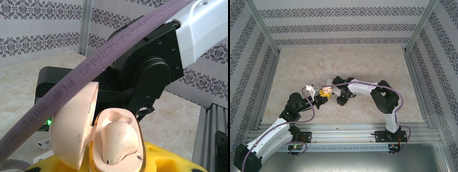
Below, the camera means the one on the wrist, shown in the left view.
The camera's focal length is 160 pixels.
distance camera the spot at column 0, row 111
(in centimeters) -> 40.8 cm
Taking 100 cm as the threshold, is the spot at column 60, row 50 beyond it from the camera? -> No
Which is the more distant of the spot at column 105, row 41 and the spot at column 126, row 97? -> The spot at column 105, row 41
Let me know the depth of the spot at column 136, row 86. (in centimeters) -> 14.9 cm
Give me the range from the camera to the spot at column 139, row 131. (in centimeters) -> 7.2 cm
